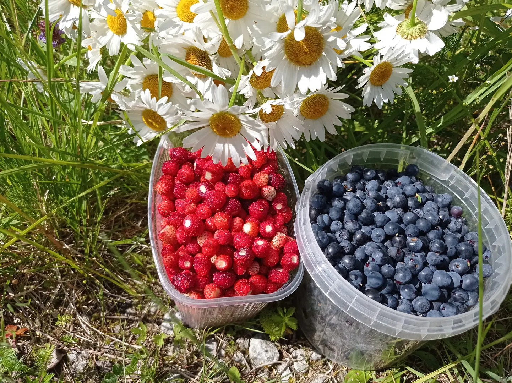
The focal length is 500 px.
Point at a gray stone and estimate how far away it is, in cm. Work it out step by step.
Pixel: (262, 352)
Edge pixels: (249, 346), (278, 359)
Apparent size = √((278 − 249)² + (359 − 346)²) = 32 px
True size ≈ 2.8 cm
Distance from the camera = focal length × true size / apparent size = 500 × 2.8 / 32 = 43.8 cm
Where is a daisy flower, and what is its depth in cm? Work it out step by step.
Pixel: (222, 130)
Edge pixels: (186, 113), (259, 149)
Apparent size = √((259 − 186)² + (149 − 113)²) = 81 px
True size ≈ 5.8 cm
Distance from the camera = focal length × true size / apparent size = 500 × 5.8 / 81 = 35.8 cm
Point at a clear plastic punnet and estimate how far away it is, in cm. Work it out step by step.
Pixel: (216, 305)
Edge pixels: (164, 135), (239, 320)
Apparent size = √((239 − 164)² + (320 − 135)²) = 200 px
True size ≈ 16.2 cm
Distance from the camera = focal length × true size / apparent size = 500 × 16.2 / 200 = 40.5 cm
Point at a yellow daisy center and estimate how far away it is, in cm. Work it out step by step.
Pixel: (304, 47)
Edge pixels: (288, 58), (322, 36)
Apparent size = √((322 − 288)² + (58 − 36)²) = 40 px
True size ≈ 2.6 cm
Distance from the camera = focal length × true size / apparent size = 500 × 2.6 / 40 = 32.5 cm
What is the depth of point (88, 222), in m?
0.451
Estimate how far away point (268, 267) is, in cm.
40.0
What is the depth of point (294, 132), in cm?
37.1
